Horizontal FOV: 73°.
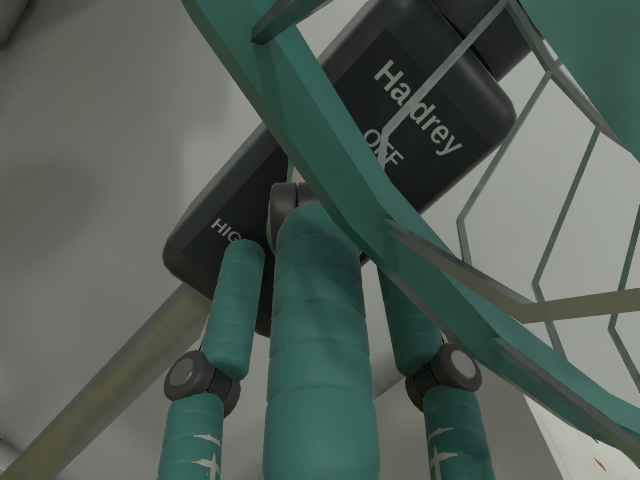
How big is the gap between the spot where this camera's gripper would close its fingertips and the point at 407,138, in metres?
0.043

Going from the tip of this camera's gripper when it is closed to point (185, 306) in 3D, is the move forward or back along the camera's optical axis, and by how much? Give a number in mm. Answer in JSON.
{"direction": "forward", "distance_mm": 55}

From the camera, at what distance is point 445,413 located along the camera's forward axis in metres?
0.102

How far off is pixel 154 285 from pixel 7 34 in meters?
0.352

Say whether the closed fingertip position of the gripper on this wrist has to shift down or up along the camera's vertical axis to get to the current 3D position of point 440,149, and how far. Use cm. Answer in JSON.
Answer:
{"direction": "up", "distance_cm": 2.9}

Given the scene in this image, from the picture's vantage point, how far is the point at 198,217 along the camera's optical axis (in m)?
0.153

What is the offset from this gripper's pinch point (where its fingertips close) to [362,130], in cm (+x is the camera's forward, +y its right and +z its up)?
(0.3, 1.4, 3.4)

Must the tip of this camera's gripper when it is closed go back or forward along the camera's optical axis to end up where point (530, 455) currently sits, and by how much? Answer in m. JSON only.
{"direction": "forward", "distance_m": 0.215}

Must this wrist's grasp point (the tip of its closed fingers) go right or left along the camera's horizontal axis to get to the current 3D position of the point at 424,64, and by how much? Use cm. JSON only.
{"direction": "right", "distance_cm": 3.1}

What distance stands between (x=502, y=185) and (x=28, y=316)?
2.298ft

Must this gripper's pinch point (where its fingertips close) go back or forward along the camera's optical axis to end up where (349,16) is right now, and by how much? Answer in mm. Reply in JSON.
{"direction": "forward", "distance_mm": 336}

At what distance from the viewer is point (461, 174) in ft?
0.478

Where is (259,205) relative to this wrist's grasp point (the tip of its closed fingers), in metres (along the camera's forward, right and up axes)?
(0.015, -0.020, 0.011)

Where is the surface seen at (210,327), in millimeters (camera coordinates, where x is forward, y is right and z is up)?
(120, -30, -24)

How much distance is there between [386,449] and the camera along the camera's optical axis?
0.493m

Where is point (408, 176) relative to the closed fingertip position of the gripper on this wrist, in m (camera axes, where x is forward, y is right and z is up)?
(0.011, 0.030, 0.021)

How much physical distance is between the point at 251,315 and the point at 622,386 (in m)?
0.649

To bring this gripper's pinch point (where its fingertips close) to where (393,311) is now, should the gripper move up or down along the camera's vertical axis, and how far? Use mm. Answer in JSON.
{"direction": "down", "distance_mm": 21}

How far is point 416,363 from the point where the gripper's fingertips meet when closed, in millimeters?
46

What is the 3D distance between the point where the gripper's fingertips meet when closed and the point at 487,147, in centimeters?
6.2
